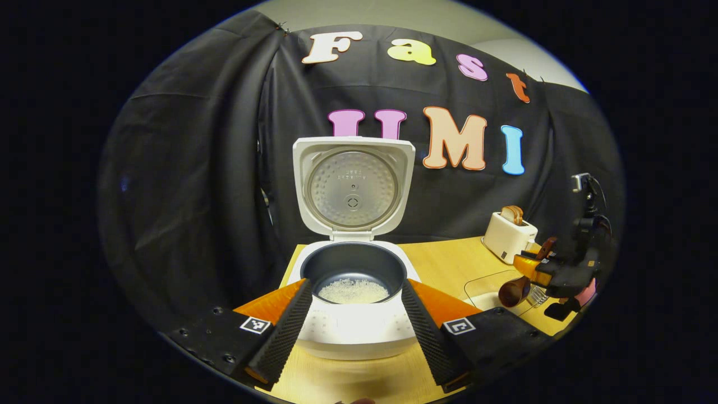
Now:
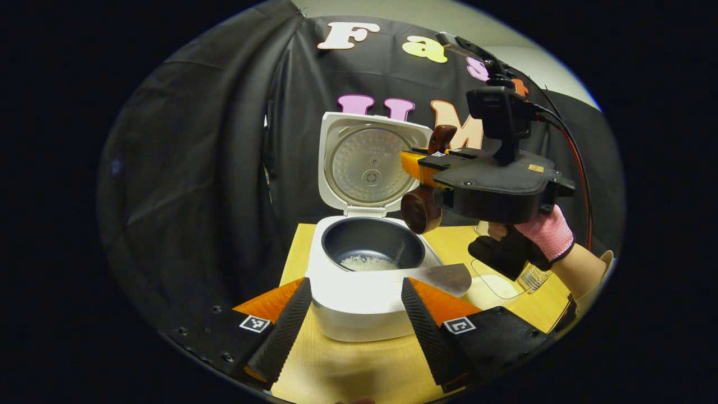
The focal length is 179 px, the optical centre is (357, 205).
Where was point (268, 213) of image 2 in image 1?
[269, 234]
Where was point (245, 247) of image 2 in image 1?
[248, 267]
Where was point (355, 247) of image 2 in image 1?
[343, 270]
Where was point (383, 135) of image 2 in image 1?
[359, 157]
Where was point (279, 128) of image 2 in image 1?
[271, 151]
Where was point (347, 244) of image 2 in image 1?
[334, 268]
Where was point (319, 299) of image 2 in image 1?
hidden
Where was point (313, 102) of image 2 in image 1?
[303, 121]
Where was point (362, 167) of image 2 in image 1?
[341, 192]
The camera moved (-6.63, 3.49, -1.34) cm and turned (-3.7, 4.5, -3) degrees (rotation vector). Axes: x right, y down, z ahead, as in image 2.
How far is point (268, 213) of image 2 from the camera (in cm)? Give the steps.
Same point in image 1: (269, 234)
Lens distortion: too large to triangulate
Estimated depth ≈ 67.4 cm
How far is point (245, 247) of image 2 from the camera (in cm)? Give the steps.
Same point in image 1: (248, 267)
Lens distortion: too large to triangulate
Estimated depth ≈ 57.9 cm
